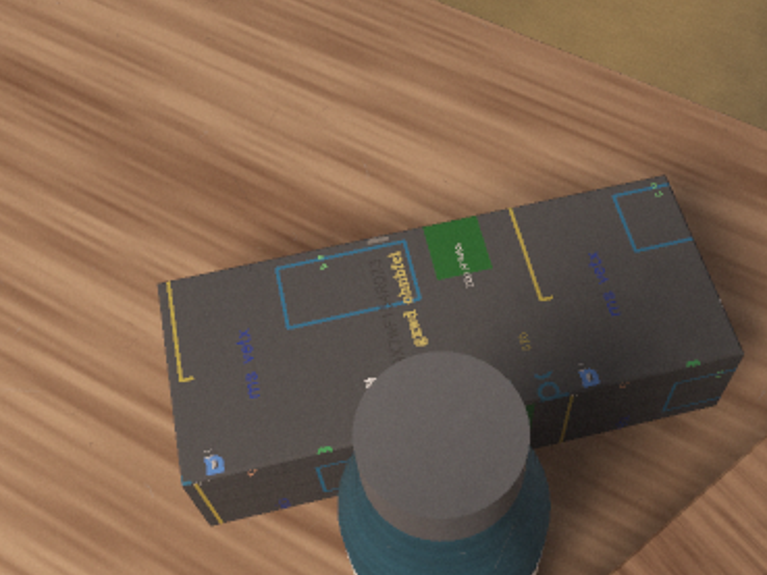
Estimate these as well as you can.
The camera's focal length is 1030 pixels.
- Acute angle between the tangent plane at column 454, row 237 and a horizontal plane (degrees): 0
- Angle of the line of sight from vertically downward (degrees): 30
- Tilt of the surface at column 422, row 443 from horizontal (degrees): 0
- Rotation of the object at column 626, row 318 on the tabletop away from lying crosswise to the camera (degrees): 12
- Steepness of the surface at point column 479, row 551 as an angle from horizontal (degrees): 71
